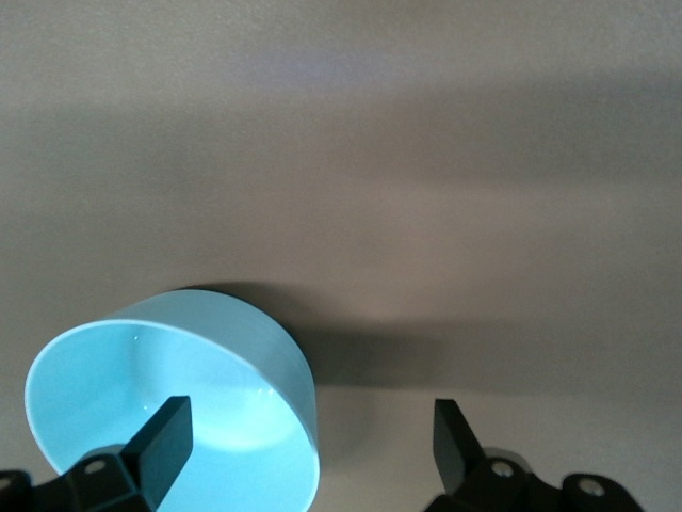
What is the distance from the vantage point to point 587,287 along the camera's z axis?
0.513 ft

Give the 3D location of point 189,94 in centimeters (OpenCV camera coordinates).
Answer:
(-5.7, -6.0, 15.1)

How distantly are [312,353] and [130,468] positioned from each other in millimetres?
90

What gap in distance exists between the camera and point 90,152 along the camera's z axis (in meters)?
0.17

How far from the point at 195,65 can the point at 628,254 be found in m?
0.17

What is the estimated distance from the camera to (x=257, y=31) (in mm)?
139

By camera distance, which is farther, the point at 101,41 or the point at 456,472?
the point at 101,41

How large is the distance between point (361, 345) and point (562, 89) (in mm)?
123

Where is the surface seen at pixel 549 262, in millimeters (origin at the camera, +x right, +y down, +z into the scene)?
(78, 2, 155)

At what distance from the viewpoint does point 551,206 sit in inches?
5.77

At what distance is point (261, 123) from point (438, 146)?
0.07 m

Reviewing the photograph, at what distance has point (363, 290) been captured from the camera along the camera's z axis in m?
0.17

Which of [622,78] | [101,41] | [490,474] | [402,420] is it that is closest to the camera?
[490,474]

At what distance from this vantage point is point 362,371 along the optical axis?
189 millimetres

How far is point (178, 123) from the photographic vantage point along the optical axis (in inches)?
6.13

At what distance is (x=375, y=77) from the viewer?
0.14m

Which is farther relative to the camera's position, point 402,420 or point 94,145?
point 402,420
